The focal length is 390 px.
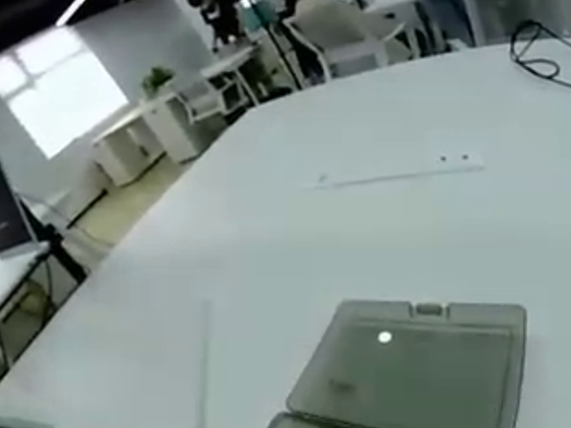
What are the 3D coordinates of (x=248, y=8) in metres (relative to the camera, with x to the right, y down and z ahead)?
(-0.242, -1.993, 3.368)

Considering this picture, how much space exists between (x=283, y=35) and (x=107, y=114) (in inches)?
113.82

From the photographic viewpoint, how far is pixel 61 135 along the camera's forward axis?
14.688 feet

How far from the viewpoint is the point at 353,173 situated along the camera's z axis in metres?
0.600

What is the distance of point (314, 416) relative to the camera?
0.241 m

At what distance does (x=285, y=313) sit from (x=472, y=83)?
2.024 feet

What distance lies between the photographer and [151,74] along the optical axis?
402.4 centimetres

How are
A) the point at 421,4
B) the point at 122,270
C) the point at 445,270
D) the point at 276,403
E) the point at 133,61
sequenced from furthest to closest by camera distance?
the point at 133,61
the point at 421,4
the point at 122,270
the point at 445,270
the point at 276,403

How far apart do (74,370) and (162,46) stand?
633.4 centimetres

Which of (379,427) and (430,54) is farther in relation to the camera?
(430,54)

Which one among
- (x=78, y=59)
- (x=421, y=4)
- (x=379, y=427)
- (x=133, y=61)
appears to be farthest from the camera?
(x=133, y=61)

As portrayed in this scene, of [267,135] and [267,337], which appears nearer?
[267,337]

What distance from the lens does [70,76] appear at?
15.262ft

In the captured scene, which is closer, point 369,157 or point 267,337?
point 267,337

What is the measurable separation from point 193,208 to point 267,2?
323.7 centimetres

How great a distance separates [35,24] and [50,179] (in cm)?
238.3

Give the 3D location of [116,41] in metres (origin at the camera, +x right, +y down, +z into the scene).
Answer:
(-2.419, -2.813, 5.241)

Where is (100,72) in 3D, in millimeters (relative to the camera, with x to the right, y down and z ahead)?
(-2555, -2195, 4987)

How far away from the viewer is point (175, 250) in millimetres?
656

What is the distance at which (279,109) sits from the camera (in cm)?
112.8

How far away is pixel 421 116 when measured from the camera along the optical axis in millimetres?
670

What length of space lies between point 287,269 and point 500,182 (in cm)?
29.1

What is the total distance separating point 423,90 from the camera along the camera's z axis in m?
0.772
